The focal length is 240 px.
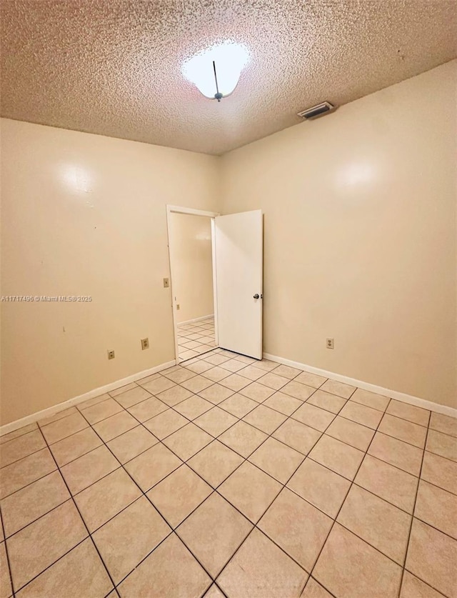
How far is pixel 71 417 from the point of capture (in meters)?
2.21

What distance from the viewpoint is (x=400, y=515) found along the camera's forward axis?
1288 mm

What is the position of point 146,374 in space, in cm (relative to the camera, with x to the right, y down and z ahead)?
(-100, 92, 293)

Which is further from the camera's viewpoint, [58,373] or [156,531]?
[58,373]

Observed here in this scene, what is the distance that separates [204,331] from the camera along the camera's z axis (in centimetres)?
470

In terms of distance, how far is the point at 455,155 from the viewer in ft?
5.98

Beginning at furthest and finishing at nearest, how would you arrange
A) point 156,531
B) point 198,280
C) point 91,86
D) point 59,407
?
point 198,280 > point 59,407 > point 91,86 > point 156,531

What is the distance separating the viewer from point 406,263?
2102 millimetres

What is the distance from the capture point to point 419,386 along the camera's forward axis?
7.07 ft

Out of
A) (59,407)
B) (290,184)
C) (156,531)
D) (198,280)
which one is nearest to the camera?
(156,531)

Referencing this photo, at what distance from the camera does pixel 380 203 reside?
2.17 m

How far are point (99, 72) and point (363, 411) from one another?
334 centimetres

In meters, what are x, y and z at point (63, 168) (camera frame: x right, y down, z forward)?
(-1.54, -1.21, 2.24)

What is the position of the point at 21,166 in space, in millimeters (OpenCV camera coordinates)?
(-1750, -1121, 2031)

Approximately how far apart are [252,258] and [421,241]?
5.58 feet

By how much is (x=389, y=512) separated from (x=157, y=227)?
3.09 m

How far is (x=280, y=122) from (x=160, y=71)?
1.35 m

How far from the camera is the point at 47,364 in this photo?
225cm

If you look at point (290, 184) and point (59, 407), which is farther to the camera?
point (290, 184)

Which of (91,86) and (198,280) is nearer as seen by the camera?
(91,86)

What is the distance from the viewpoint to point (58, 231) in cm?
225

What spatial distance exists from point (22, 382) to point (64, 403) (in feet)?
1.37

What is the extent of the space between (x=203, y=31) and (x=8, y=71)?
131 cm
